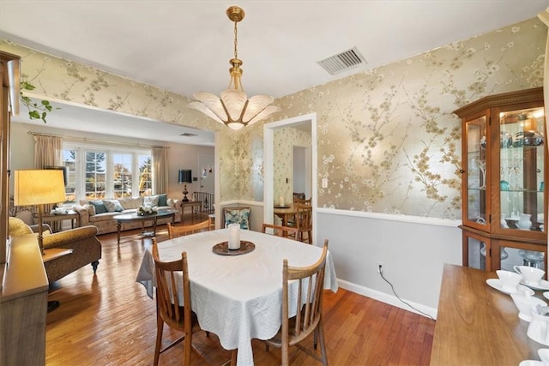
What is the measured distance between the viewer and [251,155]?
3.73m

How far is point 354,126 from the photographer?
2611mm

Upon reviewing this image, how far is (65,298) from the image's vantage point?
8.09 feet

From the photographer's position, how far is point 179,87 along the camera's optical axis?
2.98 m

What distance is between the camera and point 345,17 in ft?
5.65

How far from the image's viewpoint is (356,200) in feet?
8.56

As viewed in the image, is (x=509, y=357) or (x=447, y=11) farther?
(x=447, y=11)

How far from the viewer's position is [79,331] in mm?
1954

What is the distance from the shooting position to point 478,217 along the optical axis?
5.75ft

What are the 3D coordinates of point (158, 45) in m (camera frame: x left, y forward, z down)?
(1.03, 2.05, -1.23)

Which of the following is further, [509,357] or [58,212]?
[58,212]

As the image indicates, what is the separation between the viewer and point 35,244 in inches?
58.7

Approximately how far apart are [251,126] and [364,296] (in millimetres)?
2789

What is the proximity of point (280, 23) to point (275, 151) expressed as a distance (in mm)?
3221

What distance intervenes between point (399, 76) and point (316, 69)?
84 centimetres

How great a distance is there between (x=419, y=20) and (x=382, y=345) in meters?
2.52

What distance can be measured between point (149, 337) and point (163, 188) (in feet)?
19.5

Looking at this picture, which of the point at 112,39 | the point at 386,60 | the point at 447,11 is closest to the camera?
the point at 447,11

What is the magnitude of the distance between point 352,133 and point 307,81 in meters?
0.86

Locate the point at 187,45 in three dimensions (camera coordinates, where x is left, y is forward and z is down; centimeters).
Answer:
(78, 205, -123)

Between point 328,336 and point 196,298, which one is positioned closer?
point 196,298

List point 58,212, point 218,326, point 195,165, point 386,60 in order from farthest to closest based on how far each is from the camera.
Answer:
point 195,165
point 58,212
point 386,60
point 218,326

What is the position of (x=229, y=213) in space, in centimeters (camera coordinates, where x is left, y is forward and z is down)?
(70, 356, 48)
